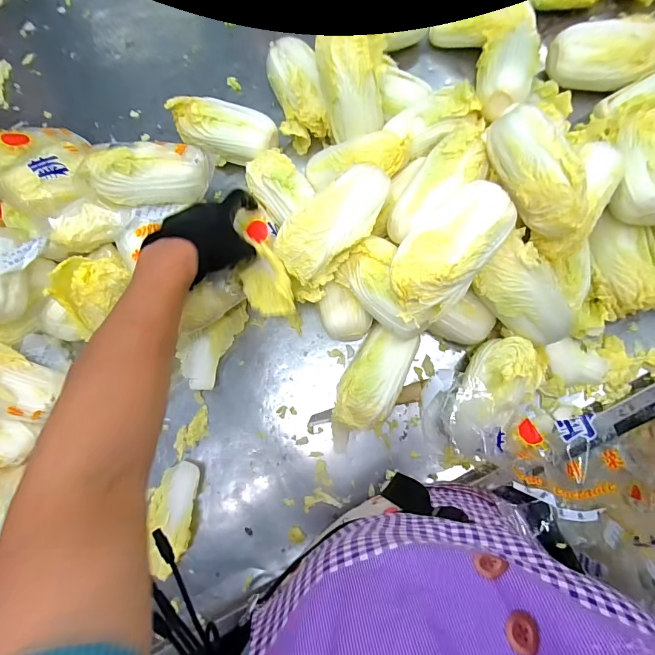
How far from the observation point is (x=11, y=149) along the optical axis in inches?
19.45

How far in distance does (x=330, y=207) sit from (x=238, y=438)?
0.334m

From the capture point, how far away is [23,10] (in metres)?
0.649

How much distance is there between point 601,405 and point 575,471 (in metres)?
0.134

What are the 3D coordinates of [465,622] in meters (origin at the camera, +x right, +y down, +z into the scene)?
(0.067, 0.143, 0.188)

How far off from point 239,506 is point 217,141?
50.7 centimetres

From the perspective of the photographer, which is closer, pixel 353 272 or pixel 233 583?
pixel 353 272

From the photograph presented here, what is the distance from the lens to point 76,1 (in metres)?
0.646

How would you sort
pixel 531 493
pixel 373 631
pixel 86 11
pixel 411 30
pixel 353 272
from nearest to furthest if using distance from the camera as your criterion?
pixel 373 631 < pixel 531 493 < pixel 353 272 < pixel 411 30 < pixel 86 11

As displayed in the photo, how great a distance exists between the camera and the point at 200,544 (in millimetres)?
522

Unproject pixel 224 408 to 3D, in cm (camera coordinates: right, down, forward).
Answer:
(-14.5, 11.5, 55.0)

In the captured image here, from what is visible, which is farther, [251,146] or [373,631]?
[251,146]

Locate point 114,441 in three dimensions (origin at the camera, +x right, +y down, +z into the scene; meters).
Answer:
(-0.151, 0.081, 0.276)

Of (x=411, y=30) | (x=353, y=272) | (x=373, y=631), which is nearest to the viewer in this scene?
(x=373, y=631)

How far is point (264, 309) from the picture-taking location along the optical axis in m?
0.476

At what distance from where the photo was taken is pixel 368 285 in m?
0.451

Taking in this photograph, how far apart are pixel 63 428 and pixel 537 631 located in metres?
0.295

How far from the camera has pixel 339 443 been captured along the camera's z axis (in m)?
0.526

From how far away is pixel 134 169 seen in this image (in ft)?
1.553

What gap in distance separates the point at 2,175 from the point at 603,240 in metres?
0.765

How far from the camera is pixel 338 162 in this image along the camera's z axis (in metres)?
0.501

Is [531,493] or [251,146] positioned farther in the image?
[251,146]

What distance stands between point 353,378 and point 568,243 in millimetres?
291
